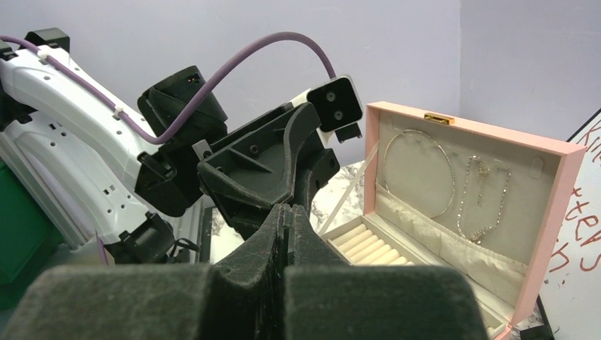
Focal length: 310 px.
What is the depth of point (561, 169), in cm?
21.8
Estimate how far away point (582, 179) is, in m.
0.372
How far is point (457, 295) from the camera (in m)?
0.031
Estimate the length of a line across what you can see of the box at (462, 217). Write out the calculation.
Physical span ≈ 23.5 cm
Endpoints: (365, 186), (553, 247)
Span in the image = √((553 − 365)² + (247 − 186)²) = 198 px
